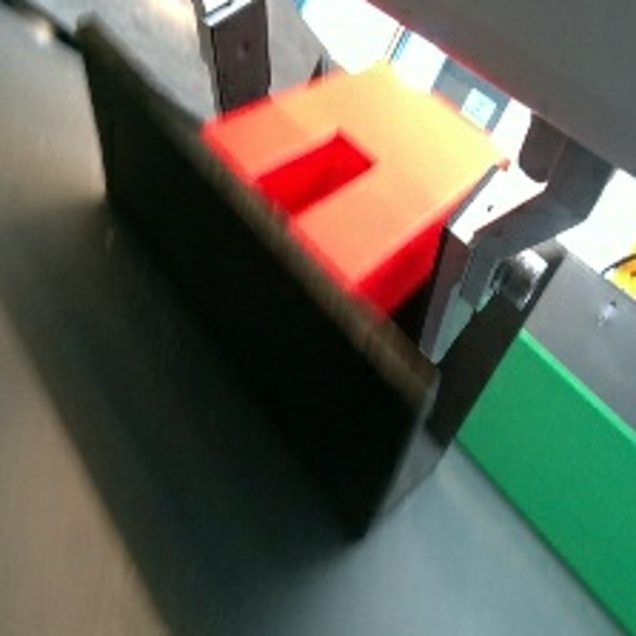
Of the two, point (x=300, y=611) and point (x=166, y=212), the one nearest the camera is point (x=300, y=611).
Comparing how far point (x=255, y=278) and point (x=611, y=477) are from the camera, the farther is point (x=611, y=477).
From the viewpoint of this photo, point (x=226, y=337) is 12 centimetres away.
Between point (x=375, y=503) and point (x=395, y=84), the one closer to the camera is point (x=375, y=503).
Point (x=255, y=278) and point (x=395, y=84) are 10 centimetres apart.
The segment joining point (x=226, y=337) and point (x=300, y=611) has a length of 6 centimetres.
